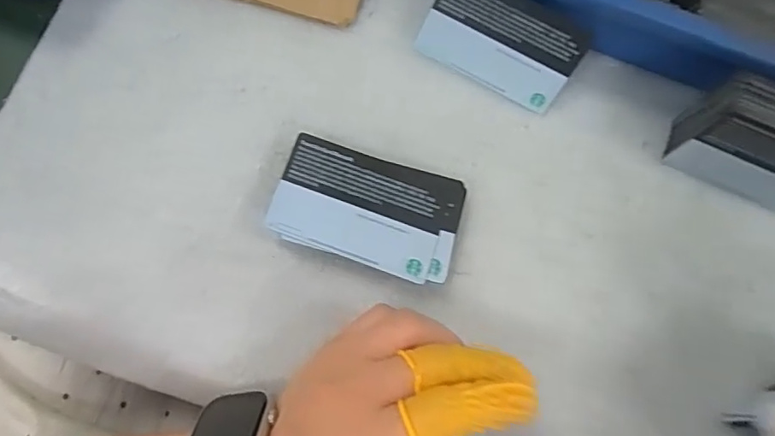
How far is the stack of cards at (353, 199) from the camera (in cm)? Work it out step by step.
Edges: (277, 186), (455, 241)
Real size: about 9.9 cm
Size in the image = sqrt((455 - 277)^2 + (241 - 186)^2) = 186 px
Focal length: about 530 px
Depth = focal length * real size / size in the image = 530 * 9.9 / 186 = 28.2 cm
